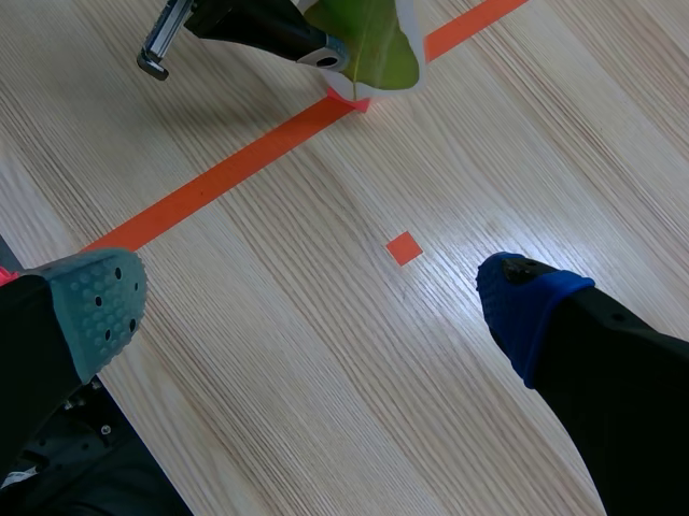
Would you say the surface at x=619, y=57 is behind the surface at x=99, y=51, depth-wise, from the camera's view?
yes
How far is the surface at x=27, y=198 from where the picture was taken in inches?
~11 inches
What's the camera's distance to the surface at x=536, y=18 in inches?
~14 inches
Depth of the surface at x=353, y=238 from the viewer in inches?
~12 inches
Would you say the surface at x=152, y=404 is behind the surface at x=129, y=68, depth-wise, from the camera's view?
no
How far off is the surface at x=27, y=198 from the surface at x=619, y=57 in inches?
~19 inches
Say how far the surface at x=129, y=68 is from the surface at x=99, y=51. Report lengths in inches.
~1 inch
